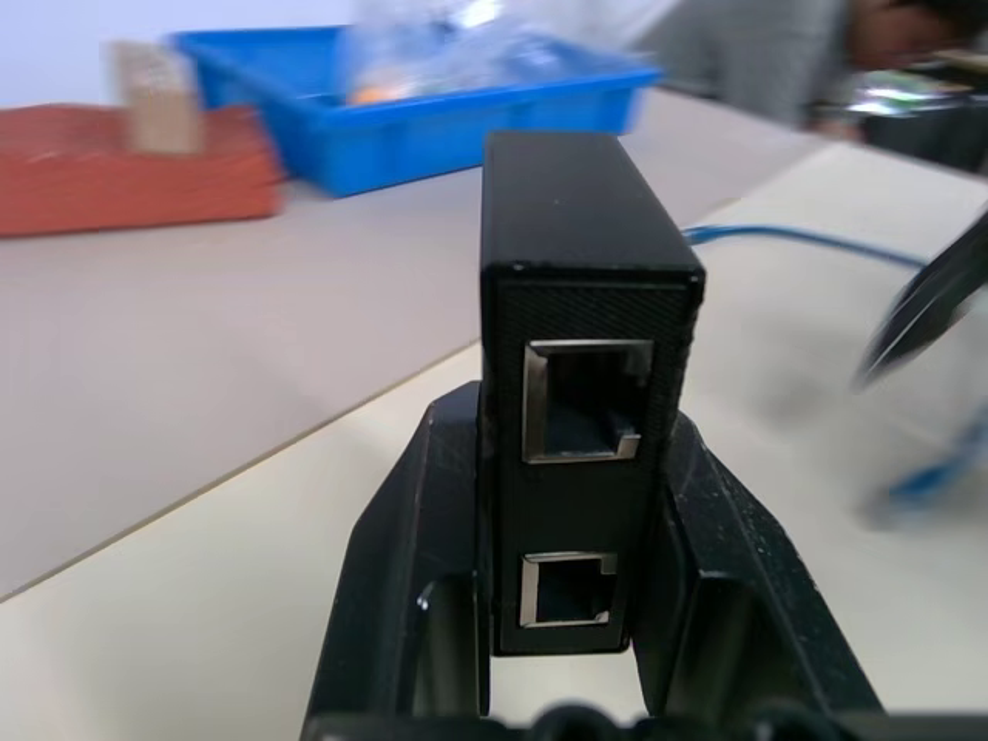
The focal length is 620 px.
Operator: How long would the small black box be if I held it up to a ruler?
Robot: 6.8 cm.
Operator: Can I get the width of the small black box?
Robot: 2.0 cm.
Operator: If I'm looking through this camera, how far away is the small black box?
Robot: 5.7 cm.
